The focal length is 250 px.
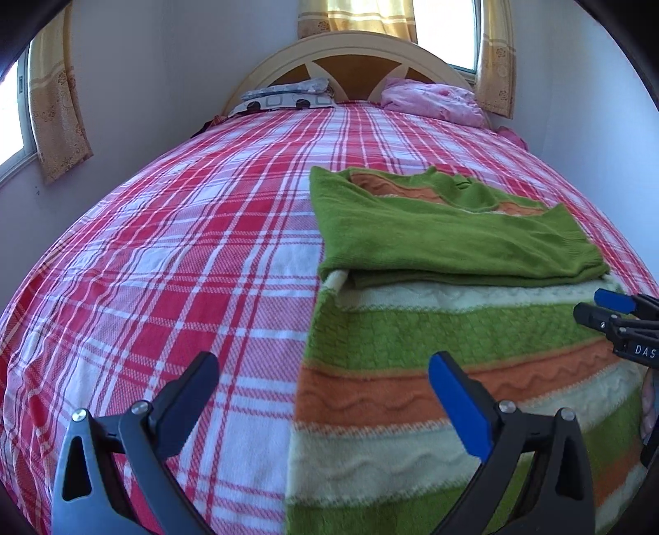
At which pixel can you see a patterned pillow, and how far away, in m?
[288,97], 1.111 m

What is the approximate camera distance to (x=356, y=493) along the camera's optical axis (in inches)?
3.48

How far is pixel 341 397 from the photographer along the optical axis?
0.127 metres

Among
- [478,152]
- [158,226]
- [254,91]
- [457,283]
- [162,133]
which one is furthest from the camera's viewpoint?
[162,133]

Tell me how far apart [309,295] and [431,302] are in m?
0.092

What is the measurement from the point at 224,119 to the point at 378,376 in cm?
185.9

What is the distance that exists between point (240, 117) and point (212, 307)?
1.265 meters

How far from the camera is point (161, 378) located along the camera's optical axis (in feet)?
0.455

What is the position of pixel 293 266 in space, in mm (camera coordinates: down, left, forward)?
(-13, 25, 217)

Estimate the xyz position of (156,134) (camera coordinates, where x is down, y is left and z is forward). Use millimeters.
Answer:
(-1064, 1198, 1305)

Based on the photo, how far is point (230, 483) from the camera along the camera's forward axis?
0.095 meters

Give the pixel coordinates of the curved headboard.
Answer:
(354, 54)

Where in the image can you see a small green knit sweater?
(453,329)

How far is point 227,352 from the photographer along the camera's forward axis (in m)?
0.157

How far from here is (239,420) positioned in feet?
0.402

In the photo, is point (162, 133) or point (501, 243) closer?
point (501, 243)

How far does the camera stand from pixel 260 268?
0.216 metres

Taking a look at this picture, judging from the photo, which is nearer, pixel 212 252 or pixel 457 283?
pixel 457 283

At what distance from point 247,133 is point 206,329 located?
2.493 ft

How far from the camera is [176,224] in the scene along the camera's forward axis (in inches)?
11.36
